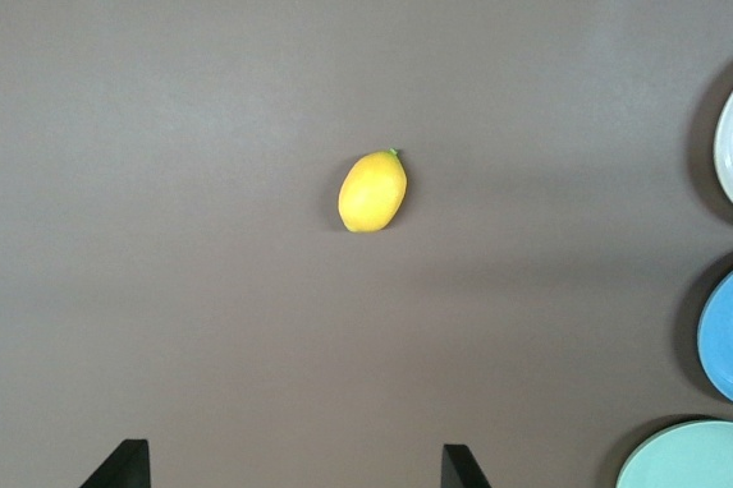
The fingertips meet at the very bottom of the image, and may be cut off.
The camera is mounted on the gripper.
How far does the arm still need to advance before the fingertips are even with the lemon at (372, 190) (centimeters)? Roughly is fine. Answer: 34 centimeters
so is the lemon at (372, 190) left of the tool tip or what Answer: Nope
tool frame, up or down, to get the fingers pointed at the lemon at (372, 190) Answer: Up
